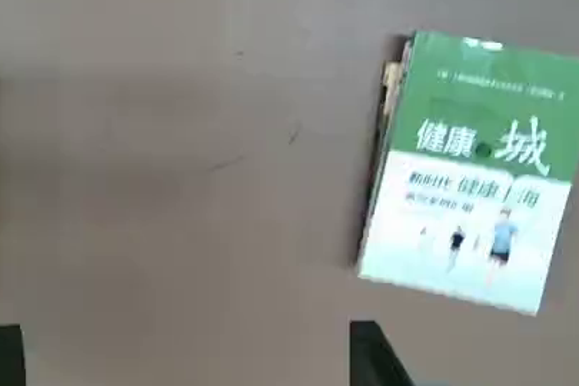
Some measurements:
the book seen at 485,120 width, estimated (centimeters): 18
the book seen at 485,120 z-depth (centimeters): 51
